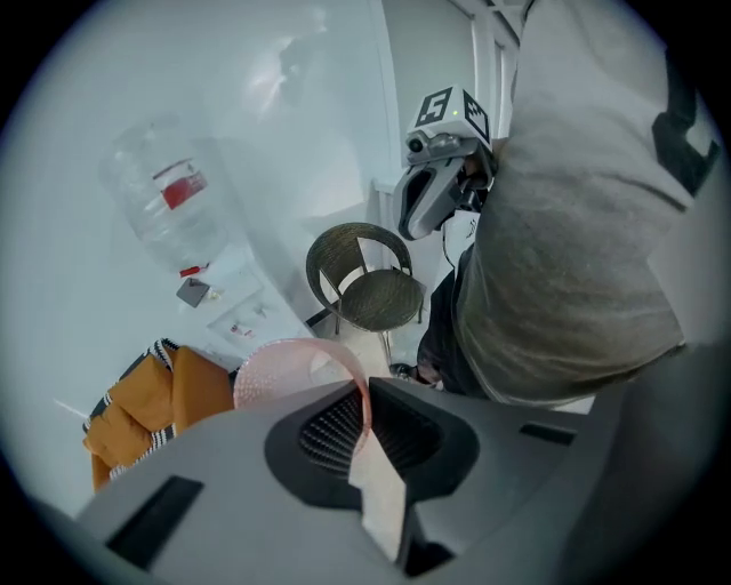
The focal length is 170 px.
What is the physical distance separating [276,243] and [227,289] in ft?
1.345

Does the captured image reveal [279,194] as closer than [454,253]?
Yes

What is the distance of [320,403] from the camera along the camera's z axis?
76 millimetres

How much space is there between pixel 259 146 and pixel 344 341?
3.850 feet

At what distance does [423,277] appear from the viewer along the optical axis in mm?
1111

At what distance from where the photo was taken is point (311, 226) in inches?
33.40

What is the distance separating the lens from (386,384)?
0.095 metres

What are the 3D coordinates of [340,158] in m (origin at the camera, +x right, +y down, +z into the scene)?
(-0.122, -0.674, 0.721)

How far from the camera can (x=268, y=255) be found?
78.3cm

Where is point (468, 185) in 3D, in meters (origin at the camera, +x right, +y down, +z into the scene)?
(0.129, -0.135, 0.175)

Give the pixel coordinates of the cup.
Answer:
(287,369)

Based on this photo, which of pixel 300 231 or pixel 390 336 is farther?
pixel 390 336

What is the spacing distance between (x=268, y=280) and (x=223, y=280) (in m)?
0.145

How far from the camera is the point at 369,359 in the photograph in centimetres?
106.8

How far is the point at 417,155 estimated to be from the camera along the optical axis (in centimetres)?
18.1

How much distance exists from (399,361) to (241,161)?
1296 millimetres

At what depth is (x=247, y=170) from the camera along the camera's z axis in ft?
1.703

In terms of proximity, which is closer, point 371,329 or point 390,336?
point 371,329
